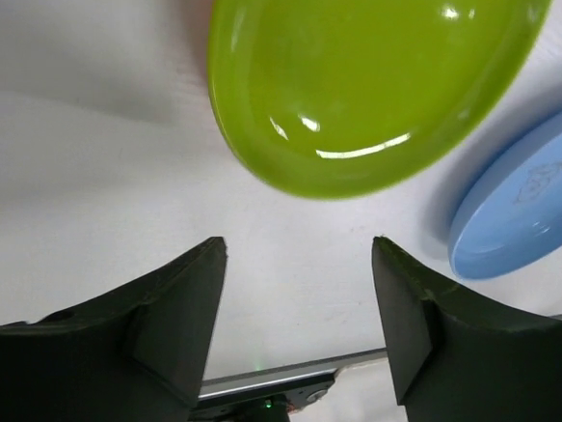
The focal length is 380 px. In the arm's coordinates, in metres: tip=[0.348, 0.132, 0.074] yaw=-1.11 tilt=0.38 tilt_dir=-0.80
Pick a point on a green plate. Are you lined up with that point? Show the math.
Green plate: at (352, 72)
Spot straight below the gripper: (270, 189)
Gap right in the picture ≈ 0.046 m
Gap up in the picture ≈ 0.040 m
Picture right, in the arm's axes = (cos(yaw), sin(yaw)) = (cos(-1.11), sin(-1.11)) = (0.445, -0.896)
Picture up, in the arm's axes = (-sin(yaw), cos(yaw)) = (0.896, 0.445)
Move = gap right * picture right + gap up * picture up = 0.046 * (0.445, -0.896) + 0.040 * (0.896, 0.445) = (0.056, -0.023) m
Target = tip + move = (0.348, 0.132) + (0.056, -0.023) = (0.404, 0.109) m
Distance to move = sqrt(0.056^2 + (-0.023)^2) = 0.061 m
Lined up (within 0.02 m)? 0.061 >= 0.02, so no
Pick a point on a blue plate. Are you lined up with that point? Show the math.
Blue plate: at (549, 185)
Spot straight below the gripper: (270, 189)
Gap right in the picture ≈ 0.252 m
Gap up in the picture ≈ -0.102 m
Picture right, in the arm's axes = (cos(yaw), sin(yaw)) = (cos(-1.11), sin(-1.11)) = (0.445, -0.896)
Picture up, in the arm's axes = (-sin(yaw), cos(yaw)) = (0.896, 0.445)
Move = gap right * picture right + gap up * picture up = 0.252 * (0.445, -0.896) + (-0.102) * (0.896, 0.445) = (0.021, -0.271) m
Target = tip + move = (0.348, 0.132) + (0.021, -0.271) = (0.369, -0.139) m
Distance to move = sqrt(0.021^2 + (-0.271)^2) = 0.272 m
Lined up (within 0.02 m)? 0.272 >= 0.02, so no
